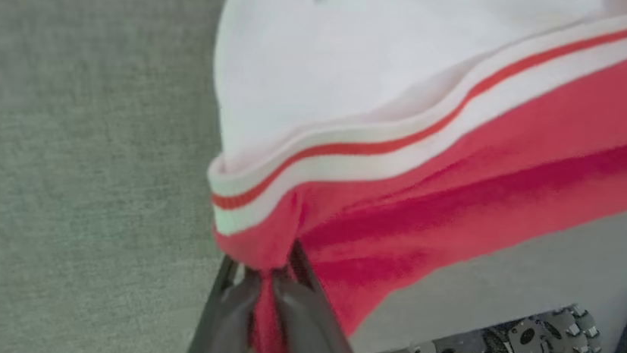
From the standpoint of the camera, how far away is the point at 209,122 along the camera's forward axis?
3.91 inches

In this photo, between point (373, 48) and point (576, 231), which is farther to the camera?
point (576, 231)

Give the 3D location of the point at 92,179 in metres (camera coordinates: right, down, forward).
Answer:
(-0.061, 0.001, 0.097)

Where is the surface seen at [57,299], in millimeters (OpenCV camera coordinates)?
(-81, 39, 109)

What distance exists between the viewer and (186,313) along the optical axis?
0.405ft

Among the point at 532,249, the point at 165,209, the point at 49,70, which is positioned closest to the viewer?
the point at 49,70

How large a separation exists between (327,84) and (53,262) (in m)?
0.096

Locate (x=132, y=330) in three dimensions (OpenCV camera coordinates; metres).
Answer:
(-0.062, 0.053, 0.120)

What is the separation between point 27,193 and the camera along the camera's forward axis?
0.305ft

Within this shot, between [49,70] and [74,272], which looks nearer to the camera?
[49,70]

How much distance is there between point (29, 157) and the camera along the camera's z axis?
0.090m

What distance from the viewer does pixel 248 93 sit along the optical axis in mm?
90

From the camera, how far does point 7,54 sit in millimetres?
80

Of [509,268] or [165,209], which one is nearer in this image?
[165,209]

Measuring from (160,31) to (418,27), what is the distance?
67mm

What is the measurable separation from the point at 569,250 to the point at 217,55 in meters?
0.158

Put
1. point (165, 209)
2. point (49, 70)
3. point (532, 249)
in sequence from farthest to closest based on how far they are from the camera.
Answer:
point (532, 249), point (165, 209), point (49, 70)

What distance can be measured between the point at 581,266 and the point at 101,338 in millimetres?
192

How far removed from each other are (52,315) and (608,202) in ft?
0.670

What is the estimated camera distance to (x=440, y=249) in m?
0.134

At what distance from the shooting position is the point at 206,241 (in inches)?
4.49

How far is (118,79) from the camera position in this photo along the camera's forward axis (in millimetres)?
89

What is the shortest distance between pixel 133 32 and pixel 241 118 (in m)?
0.034
